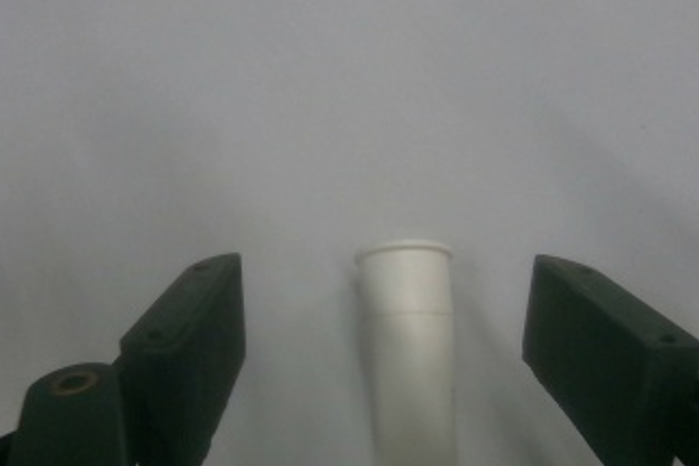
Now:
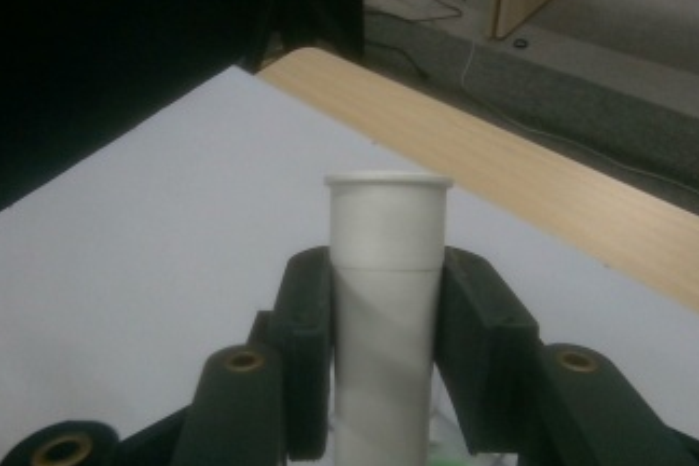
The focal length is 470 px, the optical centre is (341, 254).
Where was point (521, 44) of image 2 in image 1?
out of view
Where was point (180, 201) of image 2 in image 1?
out of view
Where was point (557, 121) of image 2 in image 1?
out of view
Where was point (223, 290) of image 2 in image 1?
[467, 53]
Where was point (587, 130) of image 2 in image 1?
out of view
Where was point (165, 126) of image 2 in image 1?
out of view
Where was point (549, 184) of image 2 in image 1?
out of view
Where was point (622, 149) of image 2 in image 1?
out of view
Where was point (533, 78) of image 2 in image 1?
out of view
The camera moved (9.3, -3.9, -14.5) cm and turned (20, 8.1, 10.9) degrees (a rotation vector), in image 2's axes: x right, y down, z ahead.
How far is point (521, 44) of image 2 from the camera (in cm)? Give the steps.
Match in image 1: out of view, so can't triangulate
Depth by eye ≈ 160.2 cm
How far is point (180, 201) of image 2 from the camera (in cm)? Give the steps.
Match in image 1: out of view, so can't triangulate
Depth by eye ≈ 37.9 cm
